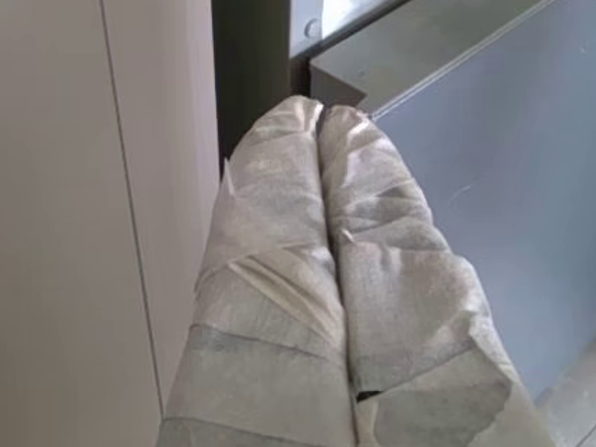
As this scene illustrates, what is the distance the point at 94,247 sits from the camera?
0.511 meters

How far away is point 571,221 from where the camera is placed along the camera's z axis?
2.887 ft

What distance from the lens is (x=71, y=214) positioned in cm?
48.1

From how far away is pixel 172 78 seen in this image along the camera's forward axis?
0.481 meters

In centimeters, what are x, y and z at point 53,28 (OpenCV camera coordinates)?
(-11.2, -8.7, 40.0)

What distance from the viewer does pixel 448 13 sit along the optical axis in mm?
554

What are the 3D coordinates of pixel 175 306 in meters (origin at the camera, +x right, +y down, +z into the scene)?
(-0.086, 0.055, 0.610)

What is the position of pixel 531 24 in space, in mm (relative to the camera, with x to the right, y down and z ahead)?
(139, -121, 567)

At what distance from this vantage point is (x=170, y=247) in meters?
0.567

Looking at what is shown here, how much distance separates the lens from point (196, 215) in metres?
0.566

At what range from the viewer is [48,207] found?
46.5 centimetres

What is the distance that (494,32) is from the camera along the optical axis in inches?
21.43
